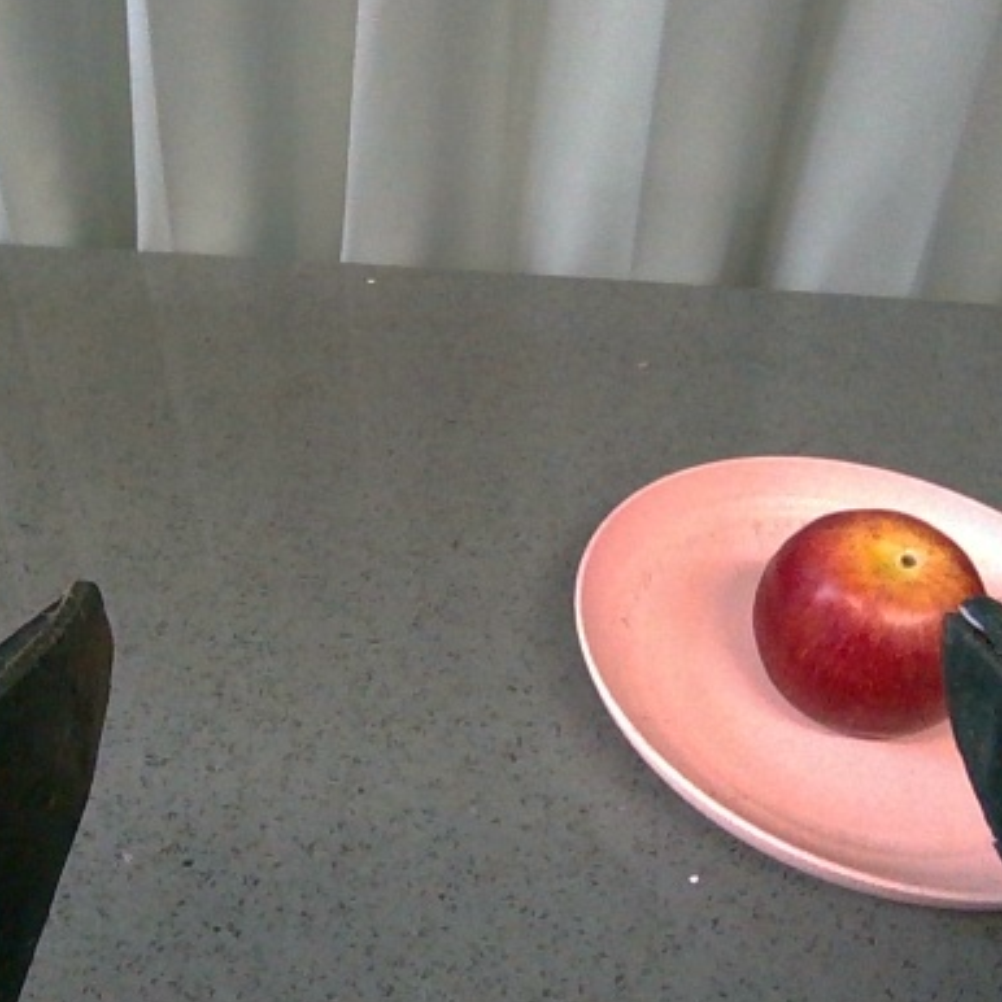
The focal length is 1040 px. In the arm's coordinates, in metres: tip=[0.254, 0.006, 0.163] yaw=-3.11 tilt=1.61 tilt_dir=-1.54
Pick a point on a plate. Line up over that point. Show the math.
Plate: at (694, 600)
Spot straight below the gripper: below the image
Gap right in the image ≈ 0.117 m
Gap up in the image ≈ 0.274 m
Image right, in the arm's axes = (cos(yaw), sin(yaw)) = (cos(-3.11), sin(-3.11)) = (-1.000, -0.032)
Image up, in the arm's axes = (-sin(yaw), cos(yaw)) = (0.032, -1.000)
Move = gap right × image right + gap up × image up = 0.117 × (-1.000, -0.032) + 0.274 × (0.032, -1.000) = (-0.108, -0.278) m
New position = tip + move = (0.254, 0.006) + (-0.108, -0.278) = (0.146, -0.272) m
Distance to move = √((-0.108)² + (-0.278)²) = 0.298 m
Lined up before the move (within 0.02 m)? 0.298 ≥ 0.02, so no
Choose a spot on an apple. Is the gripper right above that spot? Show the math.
Apple: at (857, 616)
Spot straight below the gripper: below the image
Gap right in the image ≈ 0.145 m
Gap up in the image ≈ 0.196 m
Image right, in the arm's axes = (cos(yaw), sin(yaw)) = (cos(-3.11), sin(-3.11)) = (-1.000, -0.032)
Image up, in the arm's axes = (-sin(yaw), cos(yaw)) = (0.032, -1.000)
Move = gap right × image right + gap up × image up = 0.145 × (-1.000, -0.032) + 0.196 × (0.032, -1.000) = (-0.139, -0.201) m
New position = tip + move = (0.254, 0.006) + (-0.139, -0.201) = (0.115, -0.195) m
Distance to move = √((-0.139)² + (-0.201)²) = 0.244 m
Lined up (within 0.02 m)? 0.244 ≥ 0.02, so no
